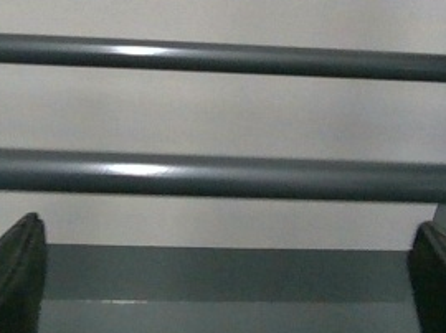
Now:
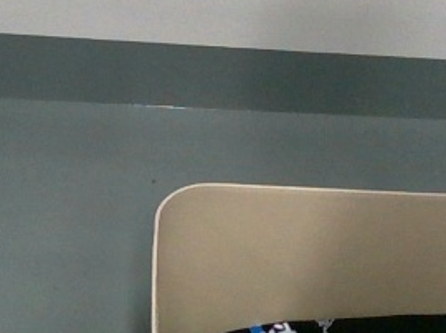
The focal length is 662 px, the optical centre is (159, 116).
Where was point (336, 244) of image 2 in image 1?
out of view
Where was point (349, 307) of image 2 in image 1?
out of view
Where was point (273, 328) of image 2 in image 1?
out of view
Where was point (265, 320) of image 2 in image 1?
out of view
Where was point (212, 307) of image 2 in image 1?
out of view
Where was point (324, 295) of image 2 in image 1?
out of view
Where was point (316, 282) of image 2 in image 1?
out of view
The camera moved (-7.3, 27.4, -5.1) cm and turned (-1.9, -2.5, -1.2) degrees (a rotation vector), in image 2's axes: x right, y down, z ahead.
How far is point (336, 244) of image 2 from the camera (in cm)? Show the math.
Match in image 1: out of view, so can't triangulate
Estimated depth ≈ 62.1 cm
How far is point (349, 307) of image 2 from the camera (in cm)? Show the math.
Match in image 1: out of view, so can't triangulate
Estimated depth ≈ 66.7 cm
